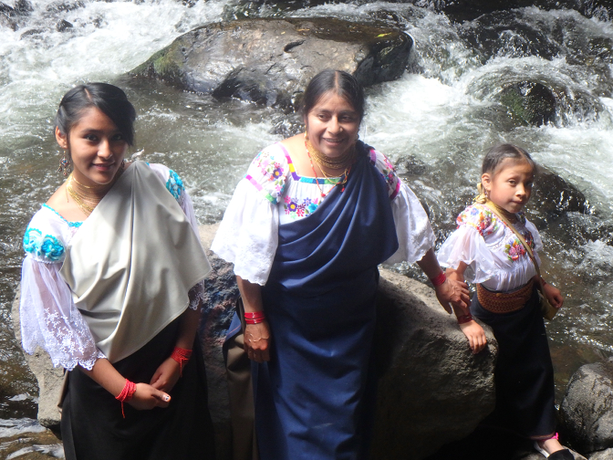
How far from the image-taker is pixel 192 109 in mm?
6160

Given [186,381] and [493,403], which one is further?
[493,403]

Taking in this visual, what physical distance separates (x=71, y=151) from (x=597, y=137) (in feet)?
19.5

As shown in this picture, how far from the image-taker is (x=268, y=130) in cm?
580

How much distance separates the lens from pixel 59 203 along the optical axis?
66.7 inches

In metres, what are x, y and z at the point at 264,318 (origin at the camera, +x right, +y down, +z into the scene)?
(-0.15, 0.31, 2.01)

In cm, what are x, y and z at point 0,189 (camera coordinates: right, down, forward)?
(-256, -34, 477)

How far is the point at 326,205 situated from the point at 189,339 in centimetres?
63

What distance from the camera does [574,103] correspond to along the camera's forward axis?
637cm

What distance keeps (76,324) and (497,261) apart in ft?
5.79

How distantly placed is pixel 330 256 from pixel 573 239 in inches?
136

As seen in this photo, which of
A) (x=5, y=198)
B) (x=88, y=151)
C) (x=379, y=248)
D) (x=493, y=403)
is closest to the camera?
(x=88, y=151)

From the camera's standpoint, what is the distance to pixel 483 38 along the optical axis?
794 cm

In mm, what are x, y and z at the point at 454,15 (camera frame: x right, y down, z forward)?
(2219, -3215, 8531)

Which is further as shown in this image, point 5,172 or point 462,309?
point 5,172

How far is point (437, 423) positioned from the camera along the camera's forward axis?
2525 mm

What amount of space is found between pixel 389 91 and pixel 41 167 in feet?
12.5

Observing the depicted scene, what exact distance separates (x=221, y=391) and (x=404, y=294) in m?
0.85

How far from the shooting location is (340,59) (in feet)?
20.0

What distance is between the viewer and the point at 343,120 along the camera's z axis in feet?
6.31

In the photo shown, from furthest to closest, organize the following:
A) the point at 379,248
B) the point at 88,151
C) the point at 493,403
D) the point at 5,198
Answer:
1. the point at 5,198
2. the point at 493,403
3. the point at 379,248
4. the point at 88,151

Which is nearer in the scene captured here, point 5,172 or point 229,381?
point 229,381

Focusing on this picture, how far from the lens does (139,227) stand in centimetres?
171
